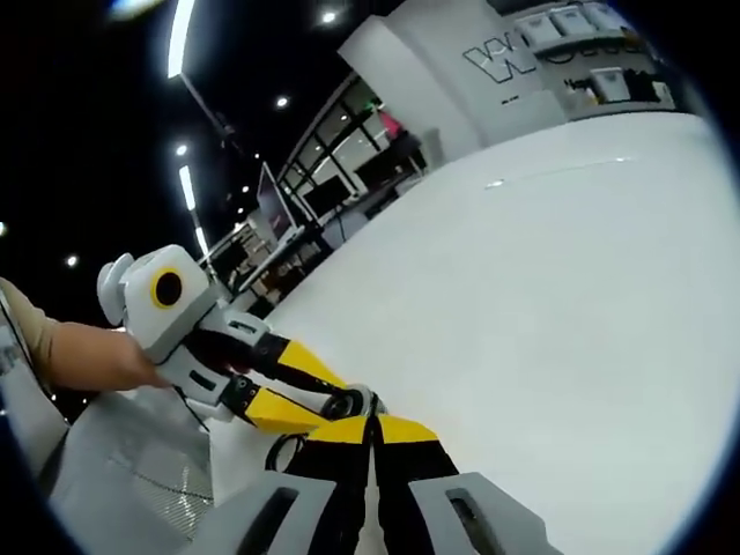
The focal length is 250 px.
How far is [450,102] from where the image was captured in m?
1.335

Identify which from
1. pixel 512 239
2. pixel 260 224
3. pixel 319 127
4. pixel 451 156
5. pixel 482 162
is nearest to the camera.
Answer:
pixel 512 239

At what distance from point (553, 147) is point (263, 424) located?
2.221ft

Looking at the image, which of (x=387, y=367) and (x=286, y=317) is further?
(x=286, y=317)

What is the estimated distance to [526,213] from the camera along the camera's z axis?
22.8 centimetres

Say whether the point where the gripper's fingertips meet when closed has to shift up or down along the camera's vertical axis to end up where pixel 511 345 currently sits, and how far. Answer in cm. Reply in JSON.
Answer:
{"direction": "up", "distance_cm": 3.2}

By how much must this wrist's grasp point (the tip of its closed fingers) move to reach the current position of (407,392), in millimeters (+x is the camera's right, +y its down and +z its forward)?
(18, 1, 19)

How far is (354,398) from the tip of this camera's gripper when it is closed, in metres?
0.018

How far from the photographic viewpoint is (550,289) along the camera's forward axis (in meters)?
0.132

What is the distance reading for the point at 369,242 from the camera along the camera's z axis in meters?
0.543

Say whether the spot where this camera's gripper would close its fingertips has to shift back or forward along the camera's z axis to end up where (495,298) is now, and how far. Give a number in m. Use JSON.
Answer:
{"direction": "forward", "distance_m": 0.038}

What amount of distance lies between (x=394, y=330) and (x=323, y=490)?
0.168m

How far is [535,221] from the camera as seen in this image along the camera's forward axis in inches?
8.07

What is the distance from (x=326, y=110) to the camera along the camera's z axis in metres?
2.657

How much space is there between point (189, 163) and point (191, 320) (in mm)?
2944

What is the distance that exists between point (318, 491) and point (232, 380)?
109 mm

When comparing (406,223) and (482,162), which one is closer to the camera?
(406,223)

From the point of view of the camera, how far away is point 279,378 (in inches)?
6.18

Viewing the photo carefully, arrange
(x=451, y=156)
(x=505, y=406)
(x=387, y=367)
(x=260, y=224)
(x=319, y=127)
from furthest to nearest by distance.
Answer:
(x=260, y=224)
(x=319, y=127)
(x=451, y=156)
(x=387, y=367)
(x=505, y=406)

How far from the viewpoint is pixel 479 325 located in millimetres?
153

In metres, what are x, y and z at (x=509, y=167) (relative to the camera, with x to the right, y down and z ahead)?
(0.296, -0.274, 0.420)

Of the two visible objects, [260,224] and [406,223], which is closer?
[406,223]

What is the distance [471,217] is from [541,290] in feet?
0.674

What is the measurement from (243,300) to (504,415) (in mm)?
3629

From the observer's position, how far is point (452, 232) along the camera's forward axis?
1.010 ft

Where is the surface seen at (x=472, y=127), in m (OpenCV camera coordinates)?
(0.733, -1.221, 1.393)

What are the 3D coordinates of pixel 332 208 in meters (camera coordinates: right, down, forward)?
(-0.413, -0.863, 2.372)
